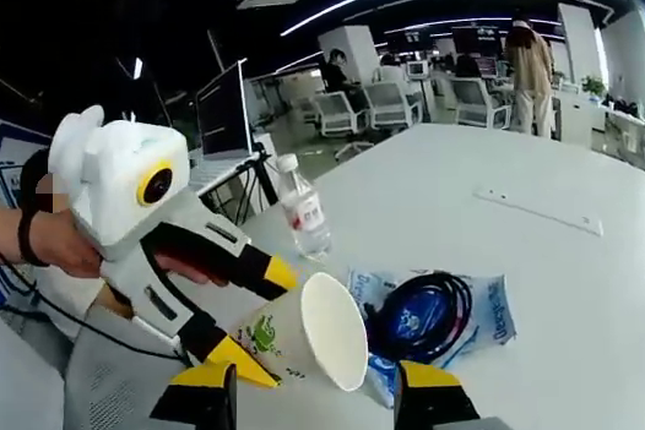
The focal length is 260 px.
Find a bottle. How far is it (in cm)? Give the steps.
Location: (299, 199)
Edge pixels: (285, 211), (318, 199)
Size in the image = sqrt((318 - 285)^2 + (211 - 199)^2) = 35 px
Real size ≈ 5.3 cm
Depth = focal length * real size / size in the image = 260 * 5.3 / 35 = 39.4 cm
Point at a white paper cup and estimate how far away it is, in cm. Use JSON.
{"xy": [308, 336], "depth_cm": 12.9}
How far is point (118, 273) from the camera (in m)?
0.121
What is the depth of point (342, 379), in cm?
13.2
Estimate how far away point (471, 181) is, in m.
0.484
